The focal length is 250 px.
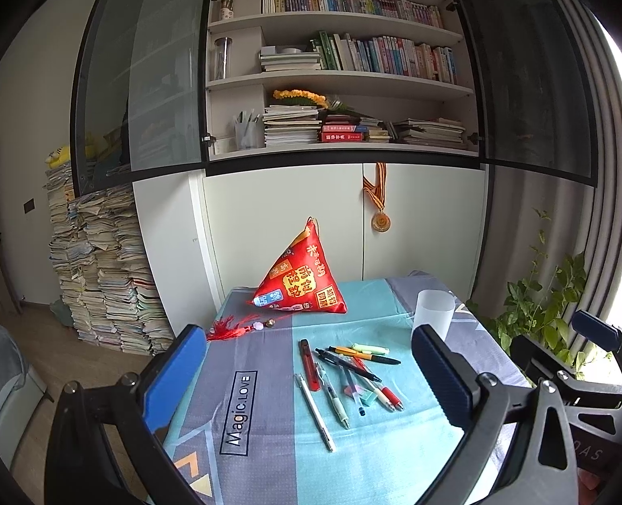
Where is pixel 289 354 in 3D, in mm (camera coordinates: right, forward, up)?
(-39, 415, -182)

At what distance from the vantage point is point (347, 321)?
498 mm

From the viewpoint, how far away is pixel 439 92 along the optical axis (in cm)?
74.2

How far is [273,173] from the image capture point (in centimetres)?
73.3

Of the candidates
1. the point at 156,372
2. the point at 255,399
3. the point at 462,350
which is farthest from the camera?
the point at 462,350

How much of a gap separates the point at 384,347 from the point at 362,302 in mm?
156

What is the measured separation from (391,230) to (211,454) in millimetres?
799

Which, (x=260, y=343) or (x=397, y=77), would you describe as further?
(x=397, y=77)

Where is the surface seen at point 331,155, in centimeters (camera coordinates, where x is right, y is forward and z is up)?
(6.5, 73.8, 30.7)

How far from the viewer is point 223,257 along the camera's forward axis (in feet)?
2.697

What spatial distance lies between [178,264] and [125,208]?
33.7 cm

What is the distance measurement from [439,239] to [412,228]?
0.130m

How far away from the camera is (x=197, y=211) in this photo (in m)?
0.717

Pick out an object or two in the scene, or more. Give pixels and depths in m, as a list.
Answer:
- red triangular pouch (300, 281): 0.484 m
- black pen (346, 364): 0.363 m
- white pen (314, 412): 0.294 m
- red pen (308, 365): 0.385 m
- pale green highlighter (371, 347): 0.406 m

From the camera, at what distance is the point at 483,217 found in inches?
32.14

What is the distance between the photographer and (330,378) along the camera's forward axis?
35.9 centimetres

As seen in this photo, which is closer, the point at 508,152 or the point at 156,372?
the point at 156,372

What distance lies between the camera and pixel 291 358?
407mm
